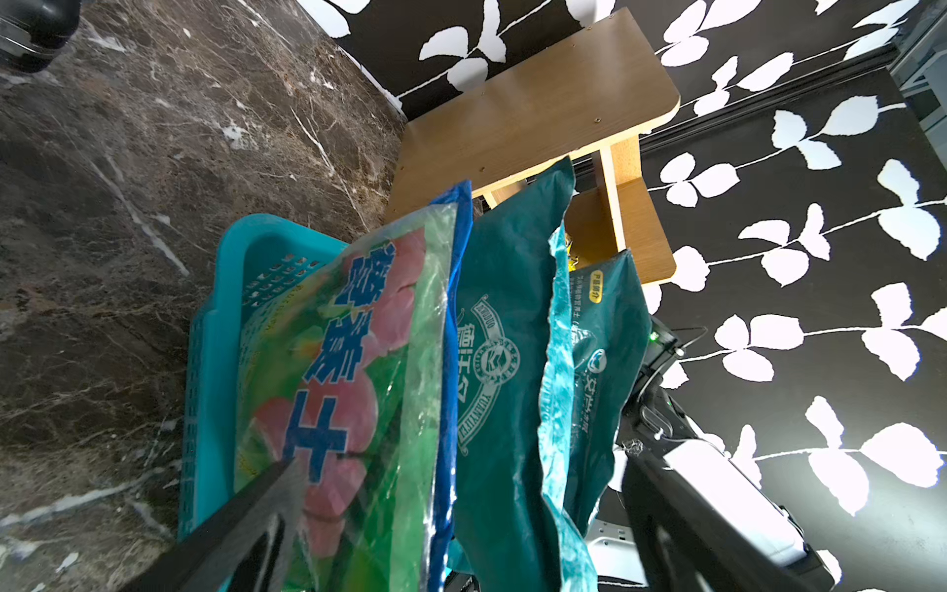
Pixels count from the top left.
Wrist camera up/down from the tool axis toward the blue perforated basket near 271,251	up
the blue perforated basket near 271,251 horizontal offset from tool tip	12.5 centimetres left
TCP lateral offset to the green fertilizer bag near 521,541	2.1 centimetres right
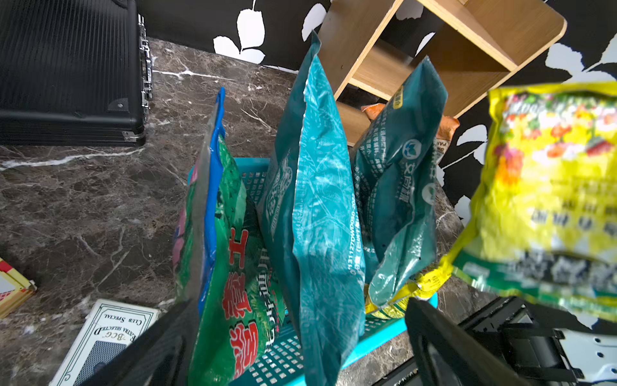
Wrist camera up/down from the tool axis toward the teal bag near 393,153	up
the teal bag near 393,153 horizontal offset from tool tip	8.9 centimetres right
